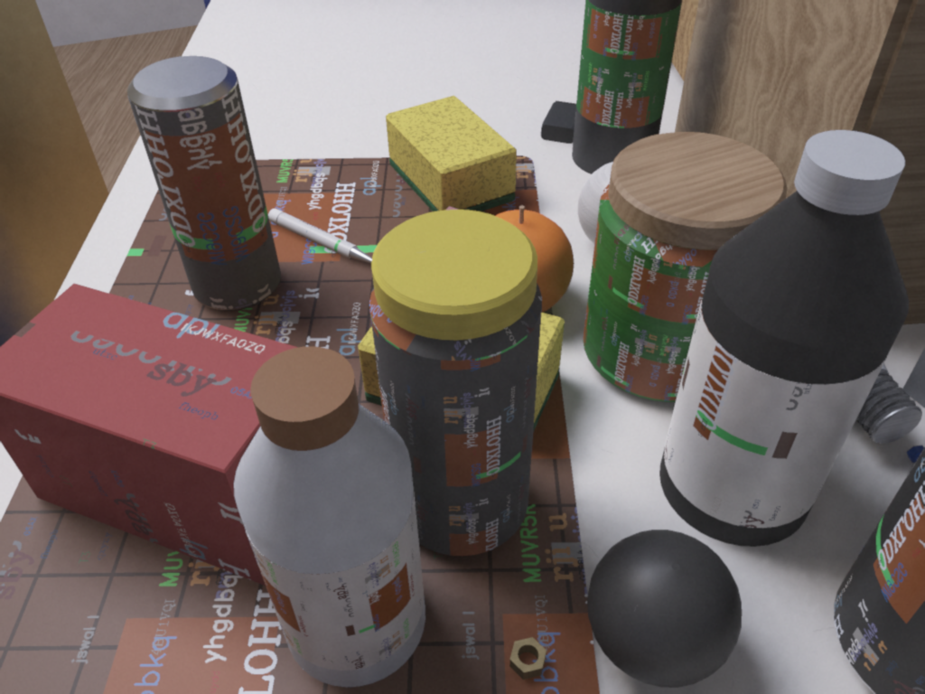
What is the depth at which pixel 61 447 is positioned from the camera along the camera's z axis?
1.080ft

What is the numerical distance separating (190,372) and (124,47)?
287.6 cm

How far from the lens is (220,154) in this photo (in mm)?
403

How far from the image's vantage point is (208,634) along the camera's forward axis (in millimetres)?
330

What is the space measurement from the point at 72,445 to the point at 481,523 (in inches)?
6.60

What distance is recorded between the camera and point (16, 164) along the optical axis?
2.619 ft

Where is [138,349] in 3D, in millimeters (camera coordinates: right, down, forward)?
(-134, 1, 334)

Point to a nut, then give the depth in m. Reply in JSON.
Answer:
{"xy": [530, 648], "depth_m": 0.320}

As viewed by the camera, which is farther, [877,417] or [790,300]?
[877,417]

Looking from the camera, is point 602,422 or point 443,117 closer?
point 602,422

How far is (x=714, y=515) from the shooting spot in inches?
13.77

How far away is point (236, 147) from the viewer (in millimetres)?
408

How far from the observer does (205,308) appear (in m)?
0.475

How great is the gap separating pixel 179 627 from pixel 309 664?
0.207 ft

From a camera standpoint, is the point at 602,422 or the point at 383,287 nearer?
the point at 383,287

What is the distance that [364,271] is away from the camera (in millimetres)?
497

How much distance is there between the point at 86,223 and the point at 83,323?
67.4 cm

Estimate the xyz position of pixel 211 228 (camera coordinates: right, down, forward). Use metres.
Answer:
(-0.133, -0.063, 0.427)
